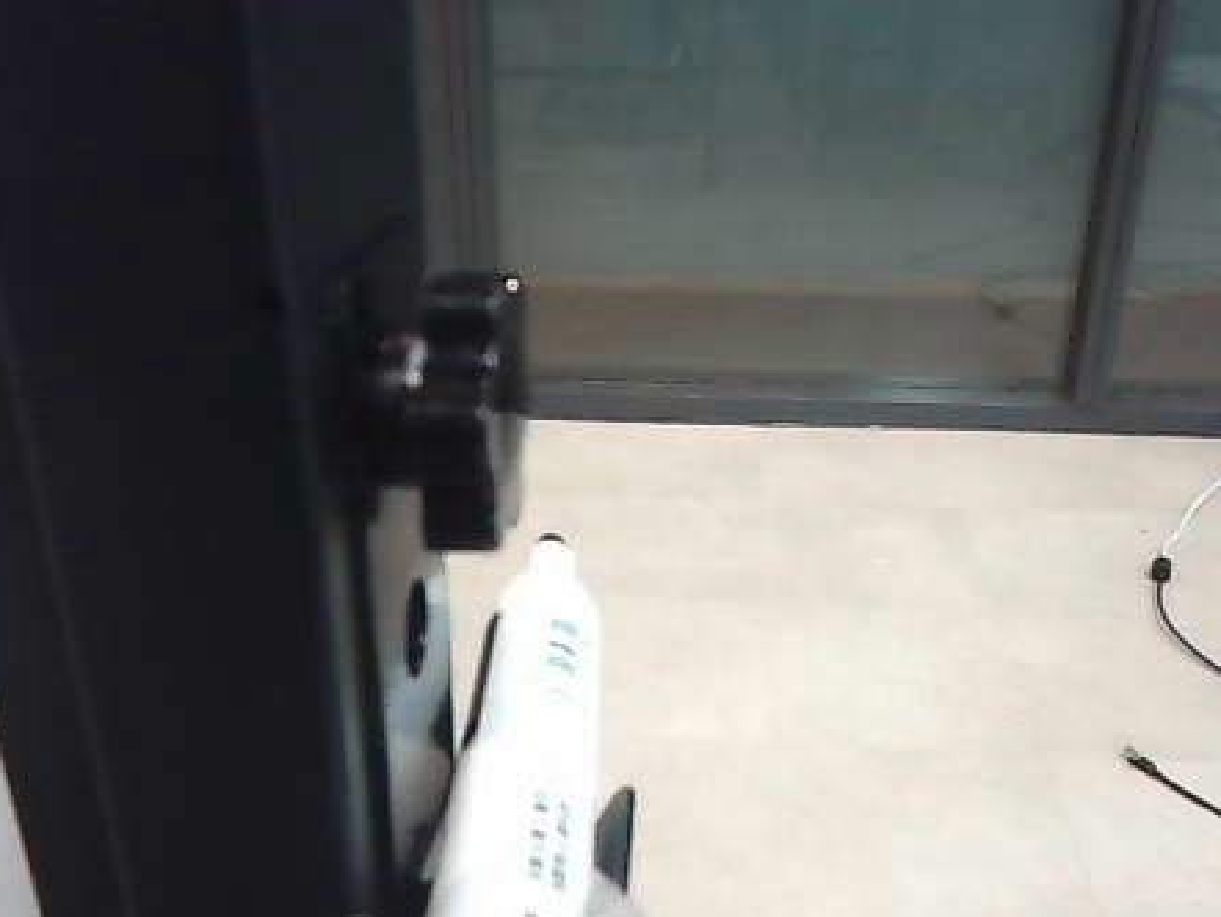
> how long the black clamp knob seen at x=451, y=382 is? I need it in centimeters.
2.1 centimeters
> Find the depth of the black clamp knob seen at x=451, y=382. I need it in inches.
3.5 inches
